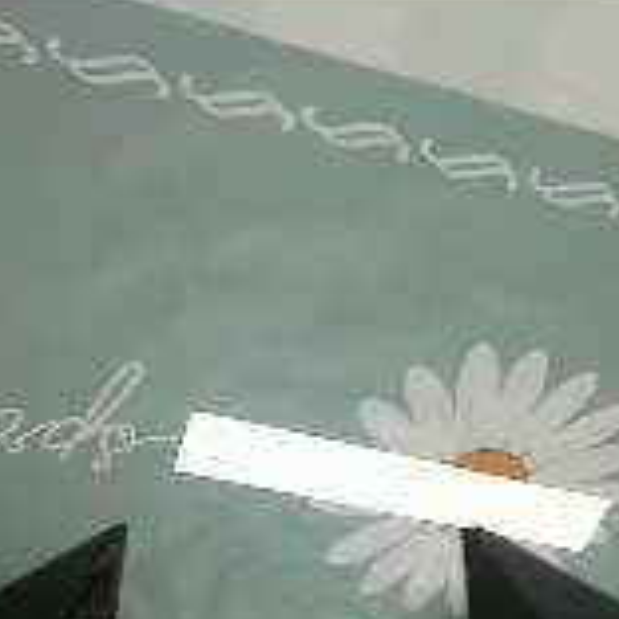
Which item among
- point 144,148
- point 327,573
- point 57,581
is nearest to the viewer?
point 57,581

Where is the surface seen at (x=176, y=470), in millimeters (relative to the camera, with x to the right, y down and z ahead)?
(-47, 57, 317)

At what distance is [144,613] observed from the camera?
1.130 feet

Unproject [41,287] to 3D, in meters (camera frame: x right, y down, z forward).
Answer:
(-0.082, -0.007, 0.279)

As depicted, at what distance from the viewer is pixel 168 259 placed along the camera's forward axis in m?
0.280

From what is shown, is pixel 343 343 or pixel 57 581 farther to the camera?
pixel 343 343

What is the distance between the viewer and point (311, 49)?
257 mm

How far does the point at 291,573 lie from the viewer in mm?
346

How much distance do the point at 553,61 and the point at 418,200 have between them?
0.054 metres

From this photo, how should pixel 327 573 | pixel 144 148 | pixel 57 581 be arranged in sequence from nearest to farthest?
pixel 57 581 < pixel 144 148 < pixel 327 573

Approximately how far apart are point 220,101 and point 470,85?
0.072 meters

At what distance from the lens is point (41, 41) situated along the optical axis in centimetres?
24.7

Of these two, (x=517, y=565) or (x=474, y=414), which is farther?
(x=474, y=414)

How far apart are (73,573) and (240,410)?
0.495 feet

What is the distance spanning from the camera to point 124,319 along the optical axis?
0.945ft

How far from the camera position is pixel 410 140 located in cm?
27.4

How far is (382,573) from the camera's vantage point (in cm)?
35.1

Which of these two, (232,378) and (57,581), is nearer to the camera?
(57,581)

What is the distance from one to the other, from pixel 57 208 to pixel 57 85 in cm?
3.6

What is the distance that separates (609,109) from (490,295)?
0.067 meters

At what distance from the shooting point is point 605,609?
5.76 inches

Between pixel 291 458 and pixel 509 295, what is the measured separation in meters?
0.094

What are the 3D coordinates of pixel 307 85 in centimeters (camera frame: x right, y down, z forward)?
(-0.1, -6.3, 26.2)
